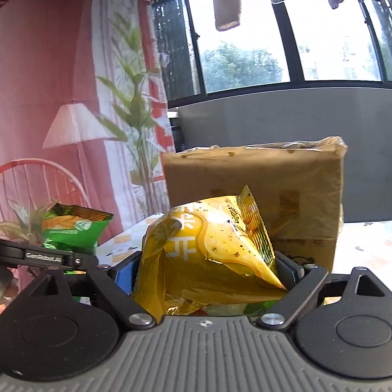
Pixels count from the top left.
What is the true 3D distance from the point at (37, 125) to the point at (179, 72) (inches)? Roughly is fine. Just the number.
61

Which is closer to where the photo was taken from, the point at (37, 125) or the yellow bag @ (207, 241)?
yellow bag @ (207, 241)

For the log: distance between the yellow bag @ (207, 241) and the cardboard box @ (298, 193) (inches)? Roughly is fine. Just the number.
9

